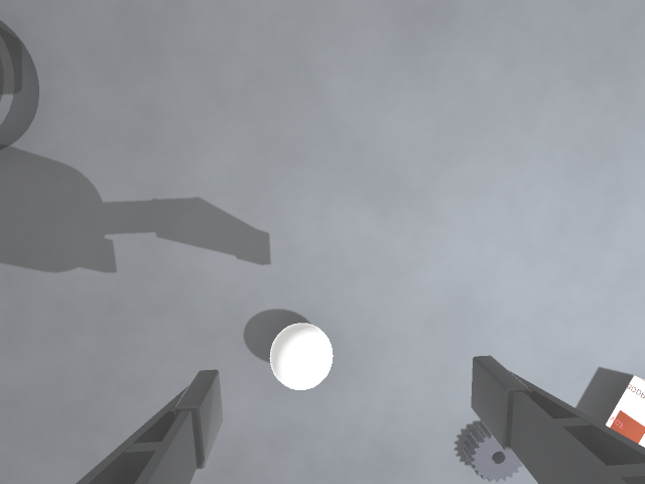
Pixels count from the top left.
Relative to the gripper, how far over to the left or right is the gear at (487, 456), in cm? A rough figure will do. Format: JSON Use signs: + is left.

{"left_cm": -12}

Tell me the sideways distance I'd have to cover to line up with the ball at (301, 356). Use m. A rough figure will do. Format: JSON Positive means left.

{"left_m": 0.02}

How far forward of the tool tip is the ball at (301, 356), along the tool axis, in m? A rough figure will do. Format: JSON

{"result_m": 0.08}

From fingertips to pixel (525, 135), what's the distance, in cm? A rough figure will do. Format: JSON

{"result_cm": 22}

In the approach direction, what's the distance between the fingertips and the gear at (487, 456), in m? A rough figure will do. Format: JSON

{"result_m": 0.11}

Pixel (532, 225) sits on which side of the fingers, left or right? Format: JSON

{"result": "right"}

